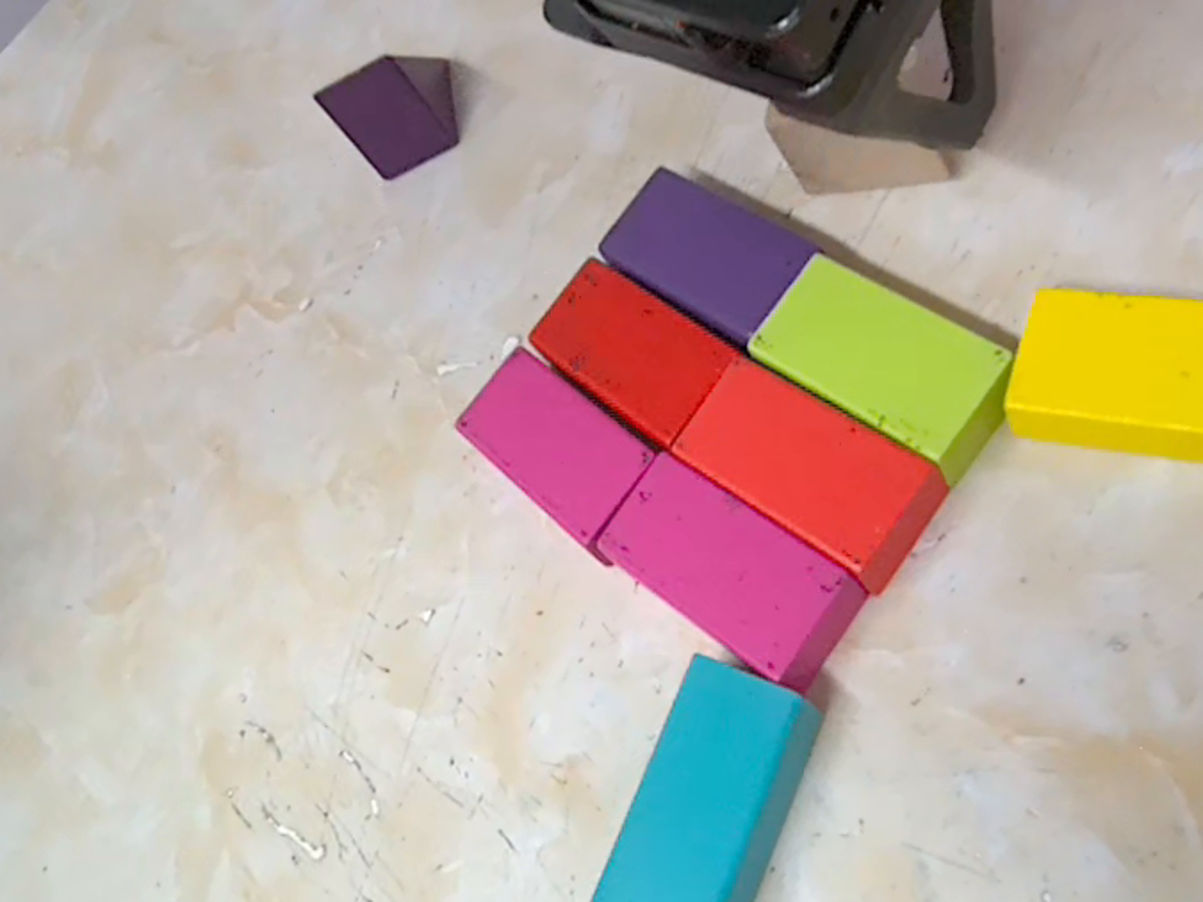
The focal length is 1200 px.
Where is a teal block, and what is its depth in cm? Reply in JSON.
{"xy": [701, 822], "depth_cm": 26.0}
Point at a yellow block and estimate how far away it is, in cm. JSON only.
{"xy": [1166, 378], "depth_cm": 25.6}
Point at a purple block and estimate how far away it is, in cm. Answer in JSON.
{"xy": [708, 254], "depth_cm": 32.2}
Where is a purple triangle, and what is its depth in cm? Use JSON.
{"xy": [387, 109], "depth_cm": 39.1}
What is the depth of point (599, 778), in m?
0.291
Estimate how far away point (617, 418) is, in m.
0.319
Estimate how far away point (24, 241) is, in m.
0.498
